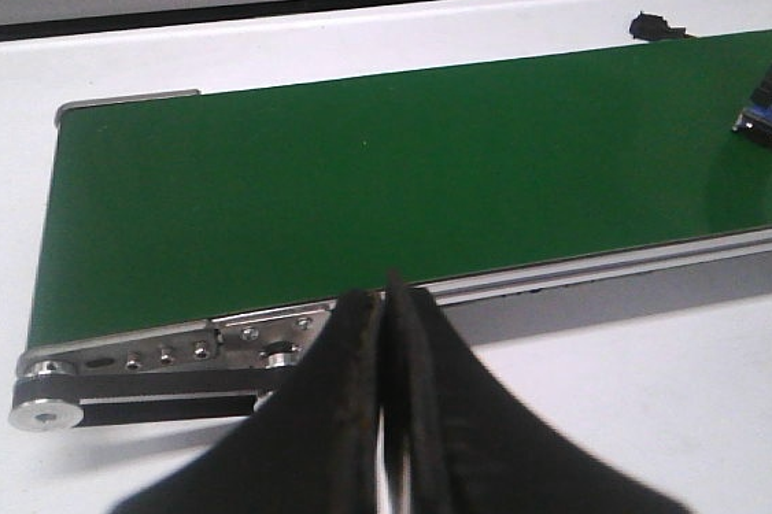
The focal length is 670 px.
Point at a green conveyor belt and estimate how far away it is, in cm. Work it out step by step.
Location: (199, 207)
Opposite edges: (45, 229), (734, 116)
Size in the image = sqrt((734 - 45)^2 + (229 - 116)^2) = 698 px
Actual size ≈ 37.4 cm
Depth = focal length * actual size / size in the image = 670 * 37.4 / 698 = 35.9 cm
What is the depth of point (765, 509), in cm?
31.3
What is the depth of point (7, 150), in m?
0.448
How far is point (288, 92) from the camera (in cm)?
39.4
